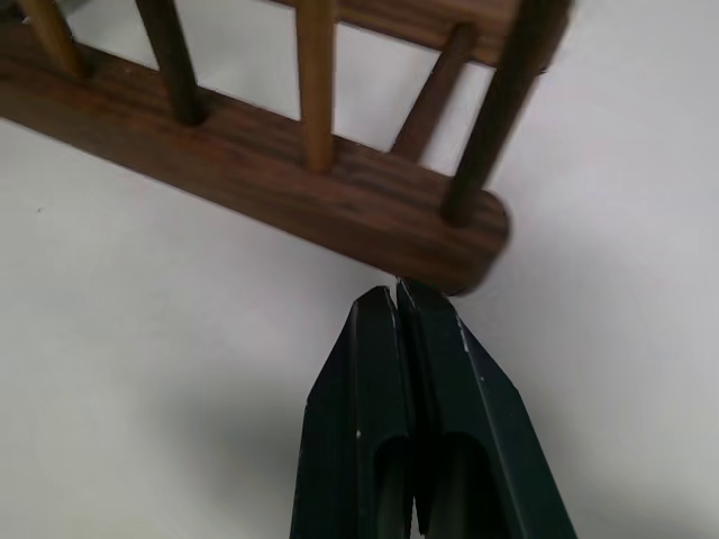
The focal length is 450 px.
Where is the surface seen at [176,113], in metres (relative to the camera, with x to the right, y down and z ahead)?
(-0.050, -0.044, 0.125)

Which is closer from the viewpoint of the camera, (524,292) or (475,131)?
(475,131)

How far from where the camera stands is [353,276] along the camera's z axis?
13.3 cm

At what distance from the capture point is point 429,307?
7.7cm

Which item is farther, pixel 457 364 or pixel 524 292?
pixel 524 292

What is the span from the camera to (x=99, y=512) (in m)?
0.103

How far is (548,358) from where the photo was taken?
0.123 metres

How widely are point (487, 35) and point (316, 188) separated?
10.7 cm

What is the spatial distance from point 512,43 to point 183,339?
0.107m

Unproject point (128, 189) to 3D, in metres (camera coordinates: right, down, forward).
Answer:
(-0.075, -0.027, 0.148)

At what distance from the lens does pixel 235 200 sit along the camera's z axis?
138mm

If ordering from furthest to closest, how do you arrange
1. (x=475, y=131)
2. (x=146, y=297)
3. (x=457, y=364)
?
(x=146, y=297) → (x=475, y=131) → (x=457, y=364)

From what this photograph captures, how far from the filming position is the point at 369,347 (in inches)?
2.76

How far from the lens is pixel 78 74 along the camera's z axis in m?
0.136

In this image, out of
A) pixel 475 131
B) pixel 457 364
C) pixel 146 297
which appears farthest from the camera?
pixel 146 297

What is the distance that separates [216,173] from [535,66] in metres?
0.089

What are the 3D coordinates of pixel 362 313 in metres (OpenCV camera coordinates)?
(0.002, 0.008, 0.079)

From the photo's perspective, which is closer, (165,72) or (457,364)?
(457,364)

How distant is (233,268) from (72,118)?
2.81 inches

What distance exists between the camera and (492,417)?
0.200ft

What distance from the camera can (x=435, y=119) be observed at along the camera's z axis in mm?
151

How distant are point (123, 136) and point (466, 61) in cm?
13.0

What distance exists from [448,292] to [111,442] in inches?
3.82
